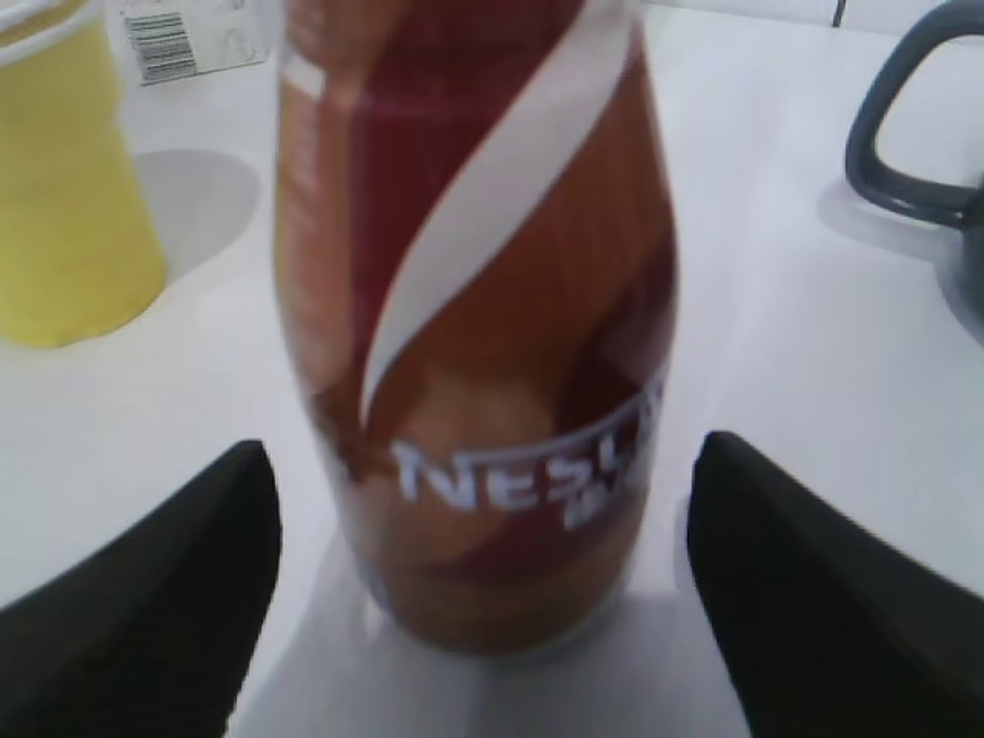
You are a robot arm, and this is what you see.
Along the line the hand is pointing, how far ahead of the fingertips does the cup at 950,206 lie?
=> Roughly 0.087 metres.
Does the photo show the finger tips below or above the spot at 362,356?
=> Below.
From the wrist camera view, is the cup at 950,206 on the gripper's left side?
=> No.
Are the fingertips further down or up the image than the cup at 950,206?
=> Down.
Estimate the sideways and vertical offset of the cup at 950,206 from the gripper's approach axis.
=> Right 0.119 metres, up 0.024 metres.
